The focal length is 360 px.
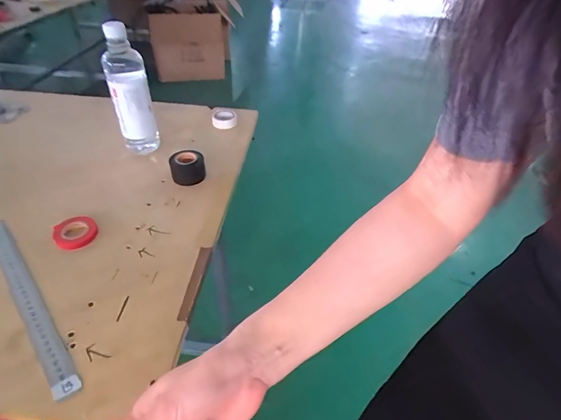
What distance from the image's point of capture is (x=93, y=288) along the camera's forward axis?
1.561 ft

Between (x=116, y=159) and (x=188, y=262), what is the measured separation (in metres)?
0.361

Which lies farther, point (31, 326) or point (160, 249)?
point (160, 249)

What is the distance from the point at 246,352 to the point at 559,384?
16.14 inches

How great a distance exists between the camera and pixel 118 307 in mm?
453

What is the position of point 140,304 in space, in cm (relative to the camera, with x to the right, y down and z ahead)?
(-17.5, 11.8, 45.4)

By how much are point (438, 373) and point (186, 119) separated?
68.8cm

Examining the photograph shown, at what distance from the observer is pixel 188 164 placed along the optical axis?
623 mm

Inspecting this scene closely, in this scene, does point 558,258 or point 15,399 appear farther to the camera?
point 558,258

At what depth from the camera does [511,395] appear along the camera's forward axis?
46.6 cm

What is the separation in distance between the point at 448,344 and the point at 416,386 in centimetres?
8.6

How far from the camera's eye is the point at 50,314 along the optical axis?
0.447 m

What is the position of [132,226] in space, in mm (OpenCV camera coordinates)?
(-228, 26, 558)

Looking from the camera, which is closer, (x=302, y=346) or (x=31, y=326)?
(x=302, y=346)

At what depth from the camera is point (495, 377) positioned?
48.2cm

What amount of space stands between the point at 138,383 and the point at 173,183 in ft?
1.159

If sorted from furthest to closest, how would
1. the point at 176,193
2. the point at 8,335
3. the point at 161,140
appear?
the point at 161,140 → the point at 176,193 → the point at 8,335

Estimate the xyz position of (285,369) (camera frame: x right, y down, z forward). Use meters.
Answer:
(0.004, 0.133, 0.304)

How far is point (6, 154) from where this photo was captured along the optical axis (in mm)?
679

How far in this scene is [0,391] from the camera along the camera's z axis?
0.374 m

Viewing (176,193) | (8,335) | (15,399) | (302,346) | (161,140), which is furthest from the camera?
(161,140)

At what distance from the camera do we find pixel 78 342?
419 millimetres

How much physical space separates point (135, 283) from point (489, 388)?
489mm
